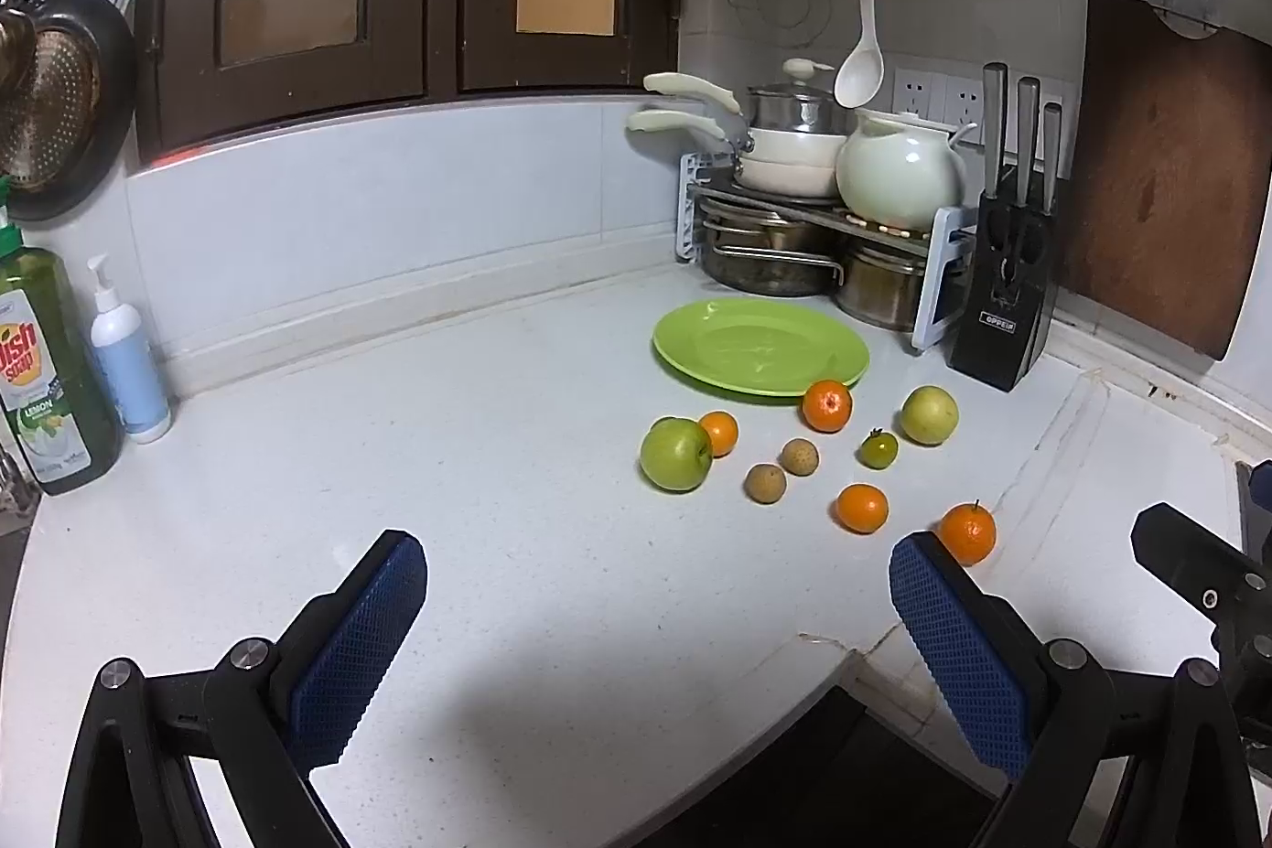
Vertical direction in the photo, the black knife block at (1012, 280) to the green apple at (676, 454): down.
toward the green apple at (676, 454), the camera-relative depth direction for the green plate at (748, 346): closer
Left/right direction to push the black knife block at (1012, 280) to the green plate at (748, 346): left.
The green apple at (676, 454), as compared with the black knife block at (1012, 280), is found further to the left in the image.
